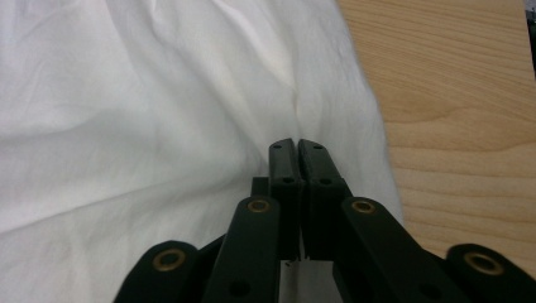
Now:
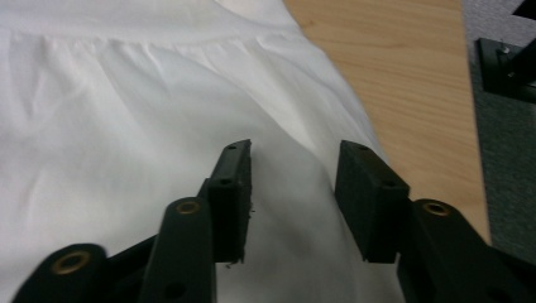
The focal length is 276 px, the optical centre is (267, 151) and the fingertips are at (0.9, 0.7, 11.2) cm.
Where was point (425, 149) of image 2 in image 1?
[478, 89]
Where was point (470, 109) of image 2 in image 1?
[528, 49]
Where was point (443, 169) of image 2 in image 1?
[498, 109]
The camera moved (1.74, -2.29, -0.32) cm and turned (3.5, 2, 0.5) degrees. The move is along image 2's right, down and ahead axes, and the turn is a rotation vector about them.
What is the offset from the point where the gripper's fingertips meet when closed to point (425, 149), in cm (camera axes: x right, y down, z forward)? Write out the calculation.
Same point in image 1: (478, 89)
Lens distortion: small
Corrected for the turn = (478, 89) rotated by (-3.5, -2, -0.5) degrees = (460, 106)
Disparity in y = 106 - 149 = -43 px
Pixels from centre = 106 - 151 = -45 px
Depth = (focal length * move down - pixels from centre * move ahead) / disparity = (276 * (-2.29) - (-45) * (-0.32)) / (-43) = (-632.04 - 14.4) / (-43) = -646.44 / (-43) = 15.0 cm
Right of the camera = (x - centre x) * depth / focal length = (425 - 267) * 15.0 / 276 = 8.6 cm
Down from the camera = (y - centre y) * depth / focal length = (149 - 151) * 15.0 / 276 = -0.1 cm
Offset = (right, down, depth) - fingertips = (8.6, -0.1, 15.0) - (0.9, 0.7, 11.2) = (7.7, -0.8, 3.8) cm
Between the fingers? no
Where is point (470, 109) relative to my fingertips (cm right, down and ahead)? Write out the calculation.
Same point in image 1: (528, 49)
Lens distortion: small
Corrected for the turn = (528, 49) rotated by (-3.5, -2, -0.5) degrees = (505, 68)
Disparity in y = 68 - 109 = -41 px
Pixels from centre = 68 - 151 = -83 px
Depth = (focal length * move down - pixels from centre * move ahead) / disparity = (276 * (-2.29) - (-83) * (-0.32)) / (-41) = (-632.04 - 26.56) / (-41) = -658.6 / (-41) = 16.1 cm
Right of the camera ~ 12.0 cm
Down from the camera ~ -2.5 cm
Offset = (right, down, depth) - fingertips = (12.0, -2.5, 16.1) - (0.9, 0.7, 11.2) = (11.1, -3.2, 4.9) cm
Between the fingers? no
